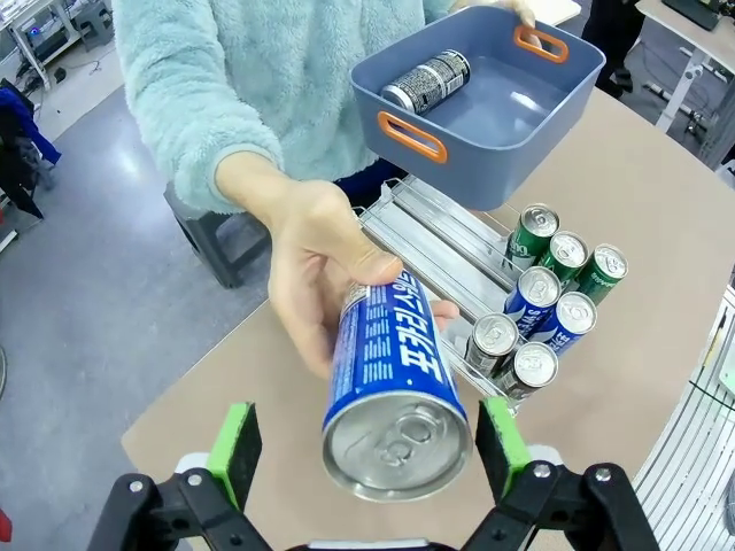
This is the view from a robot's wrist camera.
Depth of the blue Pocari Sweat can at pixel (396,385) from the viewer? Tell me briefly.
5.4 inches or so.

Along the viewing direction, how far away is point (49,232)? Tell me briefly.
Somewhere near 74.6 inches.

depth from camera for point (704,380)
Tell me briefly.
Around 24.7 inches.

